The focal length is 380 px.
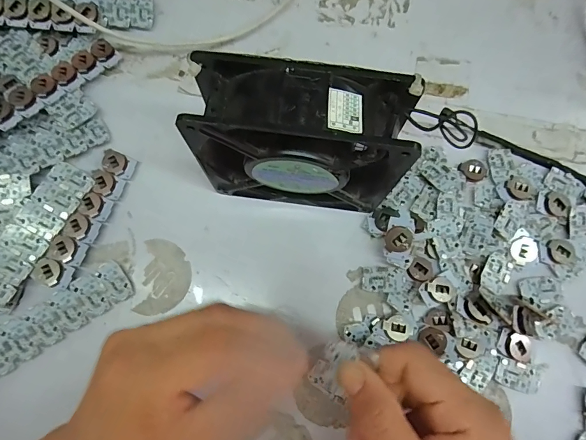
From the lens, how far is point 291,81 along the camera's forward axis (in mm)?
184

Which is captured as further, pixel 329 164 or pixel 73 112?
pixel 73 112

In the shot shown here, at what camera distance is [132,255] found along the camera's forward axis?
0.284 m

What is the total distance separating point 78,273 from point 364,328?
0.207 meters

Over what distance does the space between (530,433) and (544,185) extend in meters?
0.175

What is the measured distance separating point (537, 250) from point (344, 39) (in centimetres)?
22.8

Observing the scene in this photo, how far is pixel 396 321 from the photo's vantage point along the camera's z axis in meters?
0.263

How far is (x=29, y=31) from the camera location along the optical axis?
0.315 metres

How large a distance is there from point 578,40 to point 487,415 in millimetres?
326

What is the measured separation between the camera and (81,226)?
276mm

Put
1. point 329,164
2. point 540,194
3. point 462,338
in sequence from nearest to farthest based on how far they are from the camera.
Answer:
1. point 329,164
2. point 462,338
3. point 540,194

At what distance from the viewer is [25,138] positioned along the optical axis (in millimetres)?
294

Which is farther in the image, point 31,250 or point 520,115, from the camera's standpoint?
point 520,115

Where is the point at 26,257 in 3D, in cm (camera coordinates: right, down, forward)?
(-18.7, 2.7, 26.5)

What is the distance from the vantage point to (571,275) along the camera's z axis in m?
0.278

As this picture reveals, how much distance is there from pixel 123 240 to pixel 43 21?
193 mm

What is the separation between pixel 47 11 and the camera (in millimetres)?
305

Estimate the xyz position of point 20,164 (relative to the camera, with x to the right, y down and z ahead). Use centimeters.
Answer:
(-20.3, -4.2, 28.2)

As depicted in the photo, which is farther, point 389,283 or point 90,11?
point 90,11

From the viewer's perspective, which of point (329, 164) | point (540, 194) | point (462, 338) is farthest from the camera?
point (540, 194)

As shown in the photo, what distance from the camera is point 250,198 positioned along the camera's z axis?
0.294m

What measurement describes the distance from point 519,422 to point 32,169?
0.387 m

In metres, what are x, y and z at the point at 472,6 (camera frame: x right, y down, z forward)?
(0.157, -0.187, 0.335)
